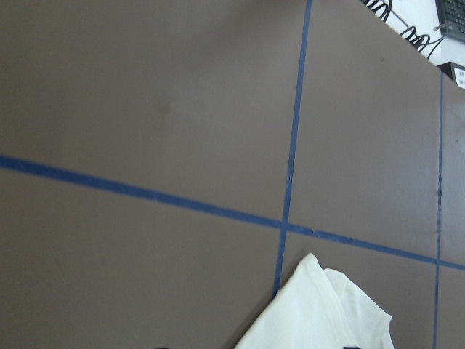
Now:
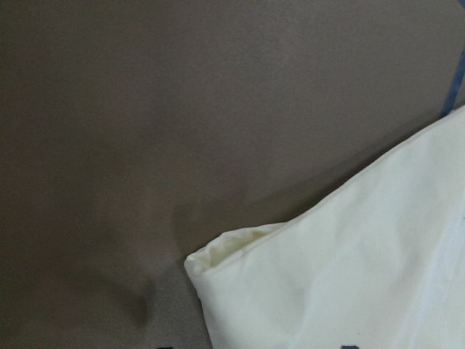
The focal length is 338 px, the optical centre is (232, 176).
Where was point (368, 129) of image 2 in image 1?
[224, 337]
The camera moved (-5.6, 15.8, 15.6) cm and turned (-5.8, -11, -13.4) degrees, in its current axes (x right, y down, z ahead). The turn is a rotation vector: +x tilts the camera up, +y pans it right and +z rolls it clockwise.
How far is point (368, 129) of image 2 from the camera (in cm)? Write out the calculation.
Match in image 1: (224, 337)
Lens distortion: small
Corrected for the turn = (224, 337) rotated by (5.8, 11, 13.4) degrees = (256, 299)
Disparity in y = 299 - 129 = 170 px
Pixels from centre = 299 - 176 = 123 px
Depth = (focal length * move down - pixels from centre * move ahead) / disparity = (338 * 15.8 - 123 * 15.6) / 170 = (5340.4 - 1918.8) / 170 = 3421.6 / 170 = 20.1 cm
